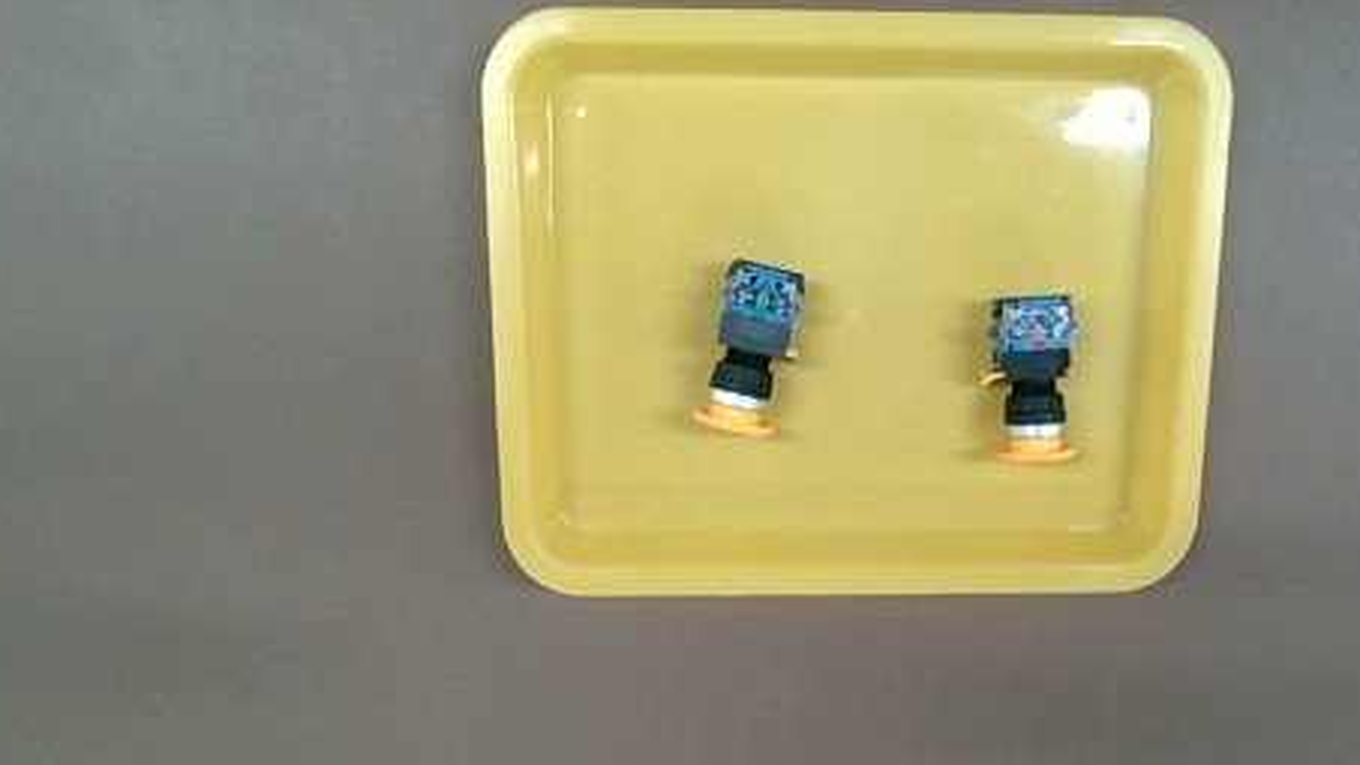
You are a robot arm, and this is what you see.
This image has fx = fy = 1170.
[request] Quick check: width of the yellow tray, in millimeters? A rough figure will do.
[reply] 336 mm
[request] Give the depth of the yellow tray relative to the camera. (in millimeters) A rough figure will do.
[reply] 543 mm
